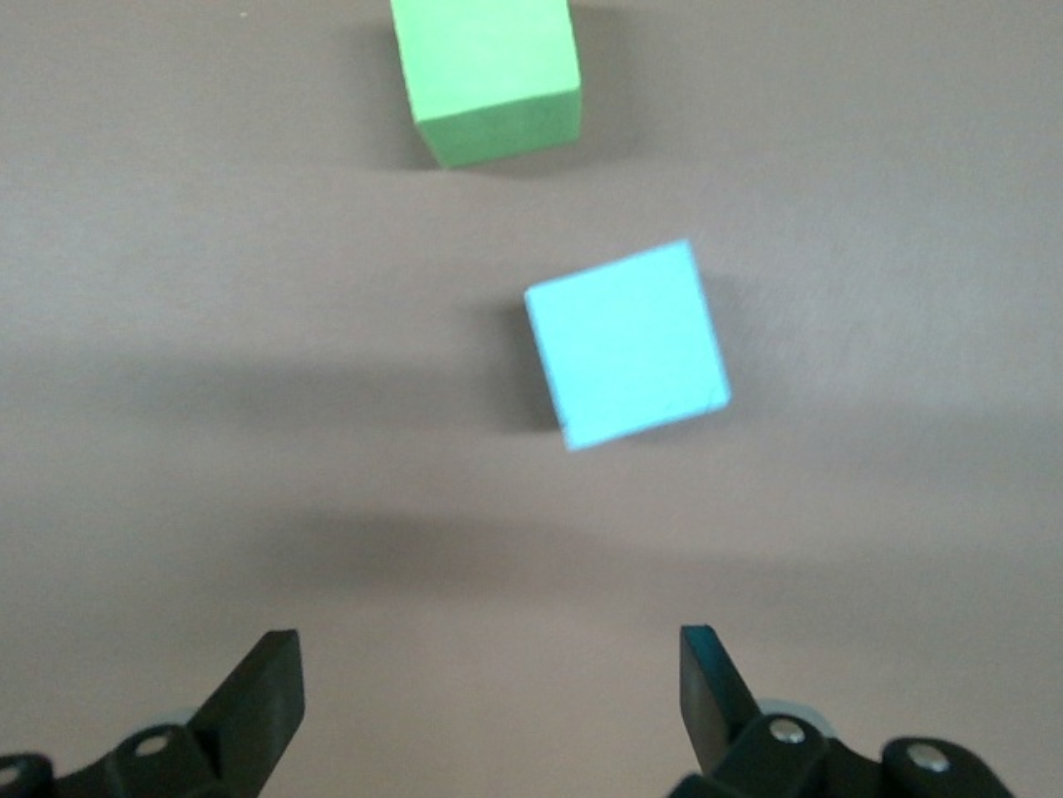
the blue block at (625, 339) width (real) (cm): 6
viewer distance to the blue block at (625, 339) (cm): 22
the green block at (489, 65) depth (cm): 21
